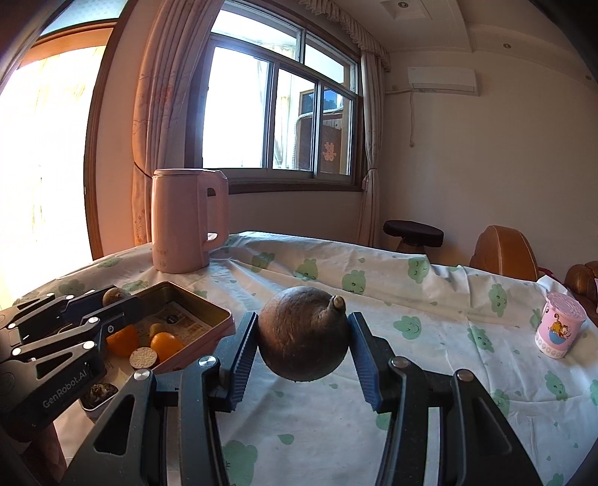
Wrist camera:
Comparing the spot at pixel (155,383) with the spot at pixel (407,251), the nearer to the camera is the spot at pixel (155,383).
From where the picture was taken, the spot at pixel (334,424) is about 0.16 m away.
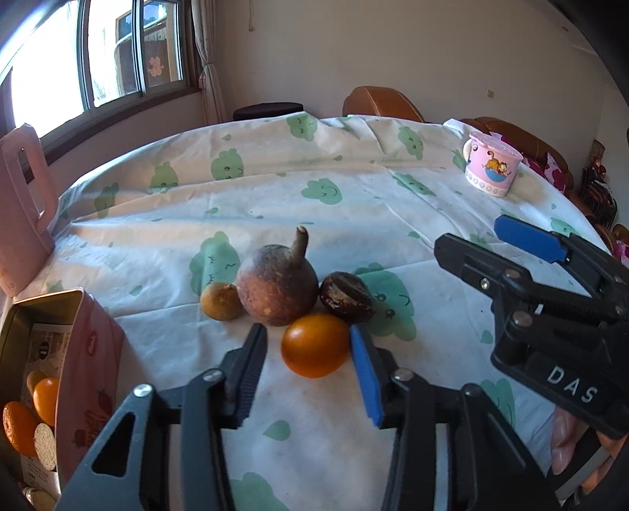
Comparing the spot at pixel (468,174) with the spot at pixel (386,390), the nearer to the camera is the spot at pixel (386,390).
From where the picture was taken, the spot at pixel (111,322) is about 0.12 m away.
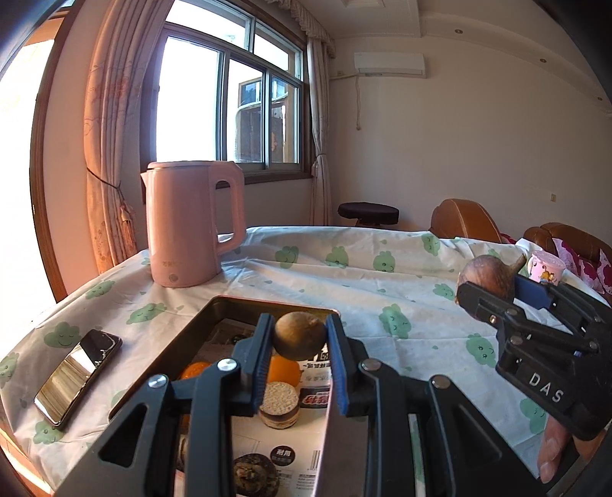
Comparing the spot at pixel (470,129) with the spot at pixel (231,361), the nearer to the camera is the spot at pixel (231,361).
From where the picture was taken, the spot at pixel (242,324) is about 0.27 m away.
